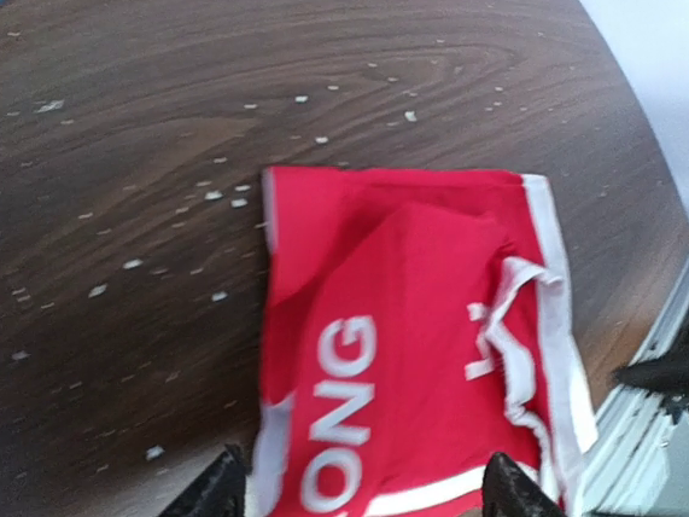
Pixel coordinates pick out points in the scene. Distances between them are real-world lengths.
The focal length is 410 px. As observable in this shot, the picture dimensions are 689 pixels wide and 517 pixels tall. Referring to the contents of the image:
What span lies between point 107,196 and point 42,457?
0.377ft

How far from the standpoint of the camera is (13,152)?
0.14 m

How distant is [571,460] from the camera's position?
0.585ft

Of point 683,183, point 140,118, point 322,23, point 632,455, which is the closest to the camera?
point 140,118

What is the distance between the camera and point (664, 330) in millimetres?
313

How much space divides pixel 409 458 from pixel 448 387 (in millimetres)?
41

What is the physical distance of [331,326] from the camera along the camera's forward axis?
146 millimetres

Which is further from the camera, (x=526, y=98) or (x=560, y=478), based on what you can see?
(x=526, y=98)

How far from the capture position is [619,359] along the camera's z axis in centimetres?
27.1

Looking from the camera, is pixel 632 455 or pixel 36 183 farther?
pixel 632 455

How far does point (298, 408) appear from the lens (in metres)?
0.13

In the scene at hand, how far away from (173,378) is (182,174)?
0.290 ft

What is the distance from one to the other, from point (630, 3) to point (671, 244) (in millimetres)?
327

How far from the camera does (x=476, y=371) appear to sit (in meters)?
0.18

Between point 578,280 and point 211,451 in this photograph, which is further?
point 578,280

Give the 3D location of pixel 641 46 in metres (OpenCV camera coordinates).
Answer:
(0.383, -0.280, 0.380)

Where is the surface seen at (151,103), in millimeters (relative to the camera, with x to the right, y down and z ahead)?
(-92, -74, 169)

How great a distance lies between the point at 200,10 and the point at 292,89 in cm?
7.4

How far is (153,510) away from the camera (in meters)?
0.14

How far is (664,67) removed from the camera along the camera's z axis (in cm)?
37.6

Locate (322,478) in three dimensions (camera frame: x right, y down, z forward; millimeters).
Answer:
(-8, 74, 123)

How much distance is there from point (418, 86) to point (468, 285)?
0.427 feet

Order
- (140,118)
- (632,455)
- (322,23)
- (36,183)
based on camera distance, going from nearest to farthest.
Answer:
(36,183) < (140,118) < (322,23) < (632,455)
